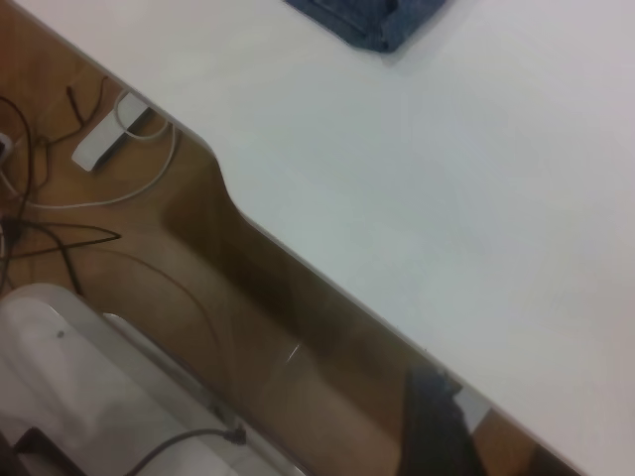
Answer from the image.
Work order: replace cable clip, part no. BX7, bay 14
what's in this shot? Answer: A white tabletop with a piece of blue denim at the top edge, above a brown floor with loose cables and a white object at the lower left.
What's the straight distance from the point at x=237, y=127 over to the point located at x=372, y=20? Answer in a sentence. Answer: They're about 122 millimeters apart.
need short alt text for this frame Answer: Denim on white table, cables below
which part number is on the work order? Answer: BX7
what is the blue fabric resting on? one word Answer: Table
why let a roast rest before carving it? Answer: Resting helps the meat hold on to its juices when it's cut.
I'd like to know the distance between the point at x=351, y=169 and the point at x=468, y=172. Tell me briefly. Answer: 77 millimeters
